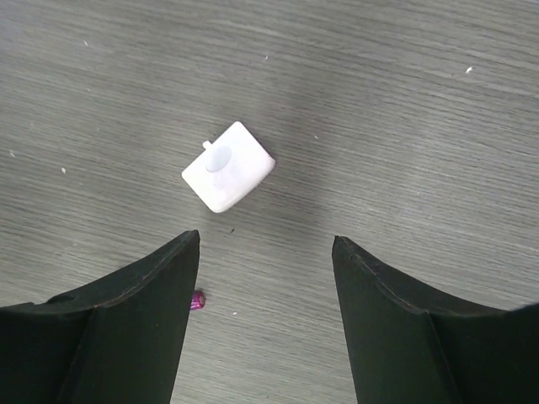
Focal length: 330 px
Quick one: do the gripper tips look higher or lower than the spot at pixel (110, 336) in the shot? higher
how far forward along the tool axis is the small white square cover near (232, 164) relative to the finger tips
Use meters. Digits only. 0.059
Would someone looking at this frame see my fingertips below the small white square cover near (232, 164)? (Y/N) Y
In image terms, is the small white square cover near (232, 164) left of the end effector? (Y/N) Y
